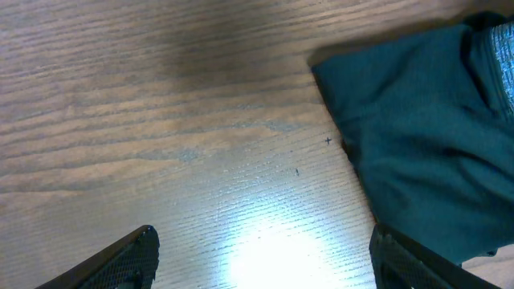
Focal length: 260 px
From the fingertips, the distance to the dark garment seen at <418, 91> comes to 0.197 m.
